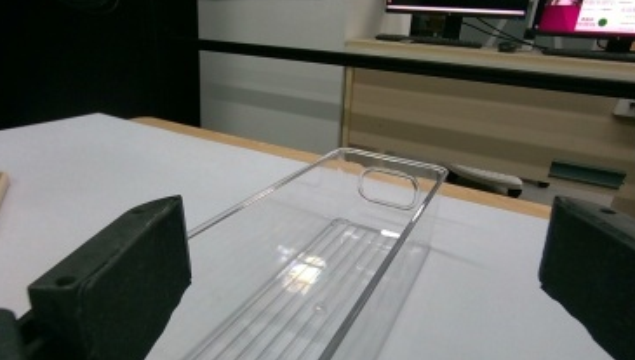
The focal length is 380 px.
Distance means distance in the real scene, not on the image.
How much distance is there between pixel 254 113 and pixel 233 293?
165.7cm

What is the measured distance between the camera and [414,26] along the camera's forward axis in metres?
2.279

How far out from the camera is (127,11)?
5.103ft

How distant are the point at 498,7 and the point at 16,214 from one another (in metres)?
1.763

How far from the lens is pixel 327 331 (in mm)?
229

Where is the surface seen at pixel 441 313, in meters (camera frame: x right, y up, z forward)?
(0.083, -0.090, 0.249)

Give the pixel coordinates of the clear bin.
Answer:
(326, 298)

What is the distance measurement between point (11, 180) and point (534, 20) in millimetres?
1779

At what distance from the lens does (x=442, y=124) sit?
1440 mm

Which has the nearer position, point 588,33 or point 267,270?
point 267,270

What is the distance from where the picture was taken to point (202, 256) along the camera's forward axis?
0.207m

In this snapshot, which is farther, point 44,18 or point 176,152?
point 44,18

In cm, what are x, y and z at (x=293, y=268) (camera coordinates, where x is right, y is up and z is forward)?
(-1.8, -6.8, 28.8)

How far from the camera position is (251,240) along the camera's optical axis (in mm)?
246

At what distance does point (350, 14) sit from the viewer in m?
1.490

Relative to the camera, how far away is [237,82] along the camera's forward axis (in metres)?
1.822

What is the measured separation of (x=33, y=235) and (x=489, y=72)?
3.436ft

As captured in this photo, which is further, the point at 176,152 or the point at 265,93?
the point at 265,93
